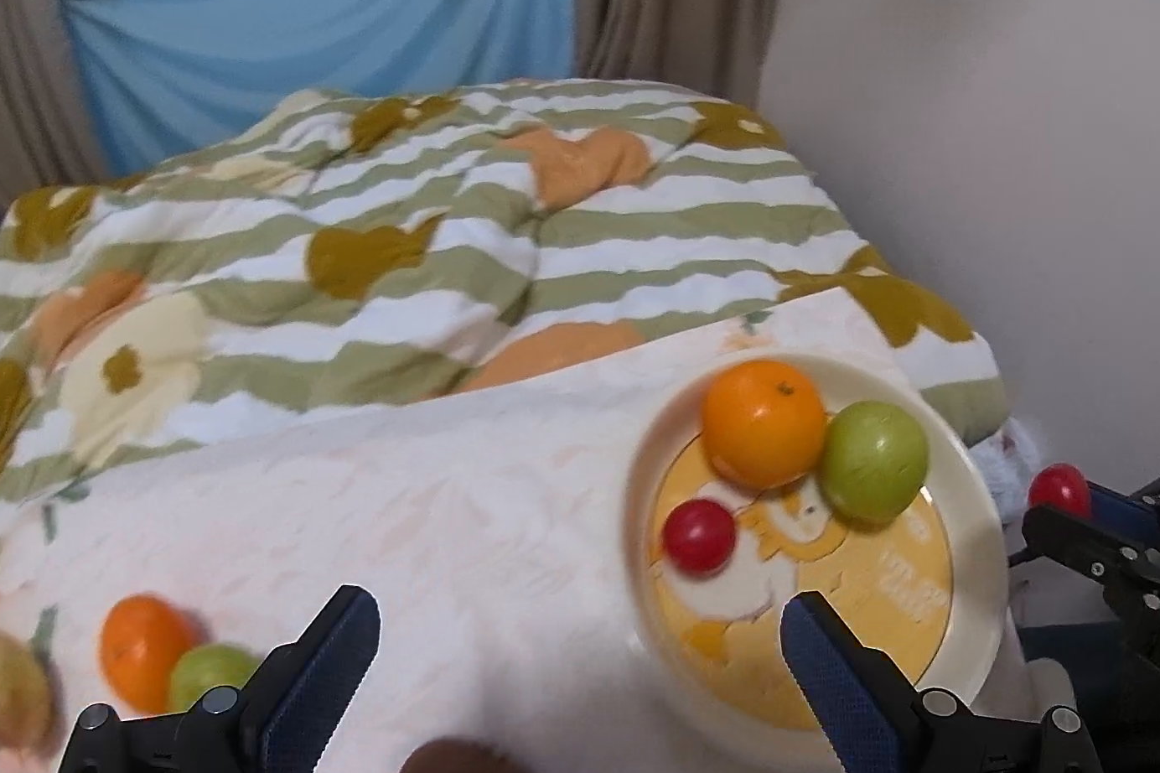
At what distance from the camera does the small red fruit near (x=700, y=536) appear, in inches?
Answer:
7.8 in
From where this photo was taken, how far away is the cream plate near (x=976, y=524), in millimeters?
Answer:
203 mm
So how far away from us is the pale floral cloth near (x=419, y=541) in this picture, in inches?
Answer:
8.8 in
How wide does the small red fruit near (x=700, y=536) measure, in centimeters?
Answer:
3.1 cm
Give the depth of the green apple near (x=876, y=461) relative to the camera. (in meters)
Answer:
0.197 m
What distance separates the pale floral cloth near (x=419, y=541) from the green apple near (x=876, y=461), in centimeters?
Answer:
20.5 cm
